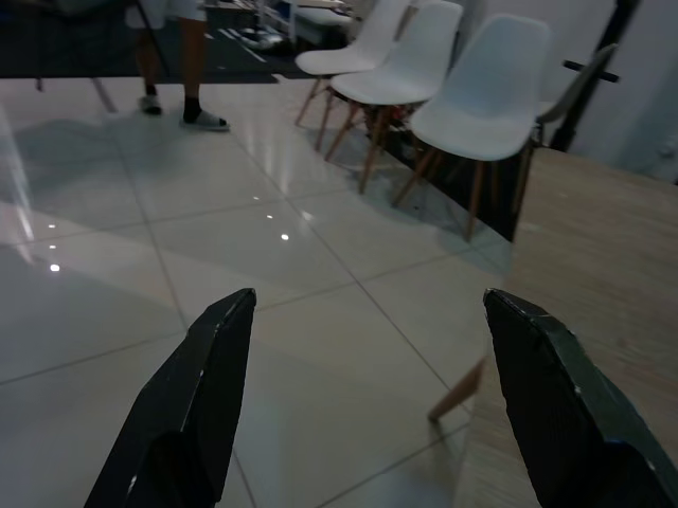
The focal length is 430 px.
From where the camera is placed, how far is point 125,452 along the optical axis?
0.199ft

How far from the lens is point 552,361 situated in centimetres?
7.8

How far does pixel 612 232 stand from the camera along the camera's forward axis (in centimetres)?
46.0

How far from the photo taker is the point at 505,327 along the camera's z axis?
3.89 inches

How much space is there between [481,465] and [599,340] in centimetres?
15.9

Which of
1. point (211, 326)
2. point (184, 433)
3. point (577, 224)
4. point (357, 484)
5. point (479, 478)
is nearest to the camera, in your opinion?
point (184, 433)

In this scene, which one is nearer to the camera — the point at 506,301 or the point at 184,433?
the point at 184,433

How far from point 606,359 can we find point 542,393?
0.911 feet

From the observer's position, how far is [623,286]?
0.382 m

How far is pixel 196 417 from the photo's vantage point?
68 millimetres

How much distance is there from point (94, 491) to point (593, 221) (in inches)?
20.83

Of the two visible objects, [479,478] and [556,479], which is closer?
[556,479]

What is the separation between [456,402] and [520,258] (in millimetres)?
645

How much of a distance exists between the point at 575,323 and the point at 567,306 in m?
0.019

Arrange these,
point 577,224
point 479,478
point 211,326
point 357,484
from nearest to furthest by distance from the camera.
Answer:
point 211,326
point 479,478
point 577,224
point 357,484

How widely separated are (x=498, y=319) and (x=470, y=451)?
0.166 m

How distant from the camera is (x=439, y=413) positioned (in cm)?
103.8

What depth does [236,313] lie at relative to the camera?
0.095m

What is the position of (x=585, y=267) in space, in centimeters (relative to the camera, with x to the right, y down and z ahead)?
(23.3, 1.0, 39.8)

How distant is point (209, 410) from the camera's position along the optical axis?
0.074 metres

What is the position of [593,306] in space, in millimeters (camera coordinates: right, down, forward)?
(214, 42, 353)

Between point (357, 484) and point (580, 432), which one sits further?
point (357, 484)

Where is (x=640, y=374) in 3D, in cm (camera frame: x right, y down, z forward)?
(21.4, 8.3, 29.9)
